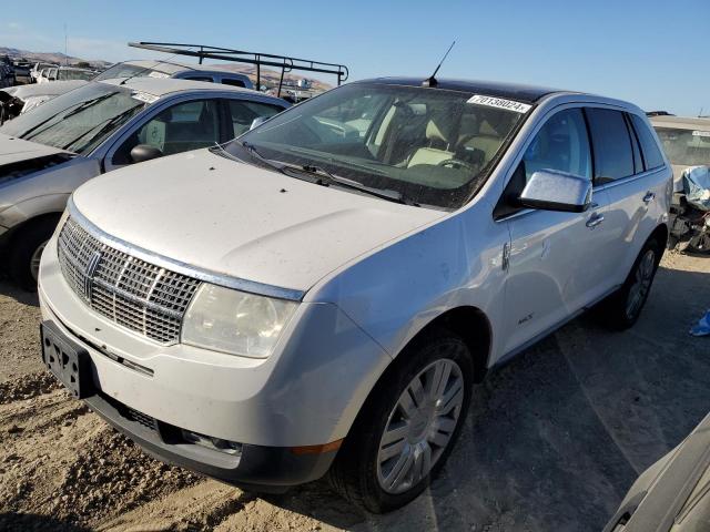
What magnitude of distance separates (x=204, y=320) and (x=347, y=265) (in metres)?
0.51

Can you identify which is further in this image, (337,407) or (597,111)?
(597,111)

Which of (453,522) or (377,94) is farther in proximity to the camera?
(377,94)

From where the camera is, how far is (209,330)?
2.00 metres

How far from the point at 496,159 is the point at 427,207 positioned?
506 mm

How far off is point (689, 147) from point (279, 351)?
8231mm

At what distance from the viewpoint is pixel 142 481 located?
2605 mm

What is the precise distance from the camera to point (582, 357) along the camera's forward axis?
4.42 m

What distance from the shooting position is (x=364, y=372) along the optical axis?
2.05 meters

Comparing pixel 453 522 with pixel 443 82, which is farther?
pixel 443 82

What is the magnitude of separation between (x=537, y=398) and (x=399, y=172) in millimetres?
1746

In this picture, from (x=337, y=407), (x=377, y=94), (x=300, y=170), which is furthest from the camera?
(x=377, y=94)

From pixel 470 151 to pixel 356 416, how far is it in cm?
149

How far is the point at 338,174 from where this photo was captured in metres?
2.94

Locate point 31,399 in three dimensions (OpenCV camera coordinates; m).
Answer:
(-1.69, 0.70, 3.18)

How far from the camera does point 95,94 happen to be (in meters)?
5.47

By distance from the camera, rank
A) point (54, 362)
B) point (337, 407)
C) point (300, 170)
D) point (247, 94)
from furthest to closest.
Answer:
point (247, 94) → point (300, 170) → point (54, 362) → point (337, 407)

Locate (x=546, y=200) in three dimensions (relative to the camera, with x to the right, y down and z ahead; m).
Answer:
(0.84, -0.29, 2.67)

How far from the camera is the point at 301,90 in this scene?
14.3 meters

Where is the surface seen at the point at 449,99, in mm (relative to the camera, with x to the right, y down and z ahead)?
(515, -906, 3295)

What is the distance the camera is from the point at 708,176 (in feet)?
26.6

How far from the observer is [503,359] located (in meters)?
3.04

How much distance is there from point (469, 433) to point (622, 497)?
2.55 feet
